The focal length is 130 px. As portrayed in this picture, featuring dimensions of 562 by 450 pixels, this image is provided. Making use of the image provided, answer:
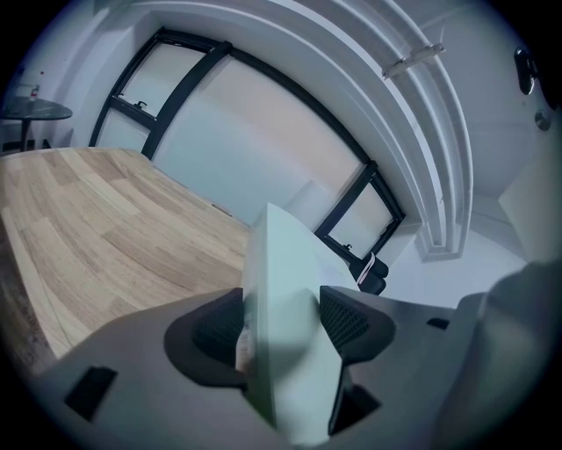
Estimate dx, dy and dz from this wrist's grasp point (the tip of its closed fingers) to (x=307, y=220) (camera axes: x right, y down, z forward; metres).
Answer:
(0.095, -0.071, 0.391)

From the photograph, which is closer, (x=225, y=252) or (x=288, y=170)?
(x=225, y=252)

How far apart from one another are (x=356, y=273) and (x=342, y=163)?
1.074m

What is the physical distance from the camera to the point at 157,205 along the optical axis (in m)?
0.334

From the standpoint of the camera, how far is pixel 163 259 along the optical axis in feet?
0.751

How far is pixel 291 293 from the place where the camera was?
0.308 ft

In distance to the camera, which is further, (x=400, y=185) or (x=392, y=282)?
(x=392, y=282)

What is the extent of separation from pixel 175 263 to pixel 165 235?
9.4cm

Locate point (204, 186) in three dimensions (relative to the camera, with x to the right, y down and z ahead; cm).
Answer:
(-59.0, -29.4, 92.1)

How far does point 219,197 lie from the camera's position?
97.0 centimetres

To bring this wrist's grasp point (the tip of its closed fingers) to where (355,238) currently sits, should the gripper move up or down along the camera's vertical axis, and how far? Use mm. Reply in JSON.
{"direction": "down", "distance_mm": 100}

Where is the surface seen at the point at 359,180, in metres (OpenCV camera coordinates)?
(0.710, -0.400, 1.065)

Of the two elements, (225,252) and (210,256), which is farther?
(225,252)

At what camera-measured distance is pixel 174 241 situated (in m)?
0.290

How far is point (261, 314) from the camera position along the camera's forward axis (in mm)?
76

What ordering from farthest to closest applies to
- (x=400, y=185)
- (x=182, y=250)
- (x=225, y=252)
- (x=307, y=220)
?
(x=400, y=185) → (x=307, y=220) → (x=225, y=252) → (x=182, y=250)

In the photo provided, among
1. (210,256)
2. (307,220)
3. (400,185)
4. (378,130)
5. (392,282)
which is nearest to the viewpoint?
(210,256)

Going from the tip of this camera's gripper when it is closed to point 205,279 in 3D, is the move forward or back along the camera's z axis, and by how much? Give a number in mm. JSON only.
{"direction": "forward", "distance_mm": 162}

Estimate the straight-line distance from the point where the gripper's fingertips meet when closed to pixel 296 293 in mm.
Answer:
14

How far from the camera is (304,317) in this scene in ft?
0.282

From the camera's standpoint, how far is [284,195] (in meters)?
1.063

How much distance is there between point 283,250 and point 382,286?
164.5 cm

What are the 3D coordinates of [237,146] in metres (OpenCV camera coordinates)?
(-0.317, -0.576, 0.866)

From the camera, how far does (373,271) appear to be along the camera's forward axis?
3.934 feet

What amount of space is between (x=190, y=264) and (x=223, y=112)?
1058 millimetres

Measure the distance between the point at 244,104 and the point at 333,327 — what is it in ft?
3.993

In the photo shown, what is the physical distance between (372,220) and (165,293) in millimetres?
1686
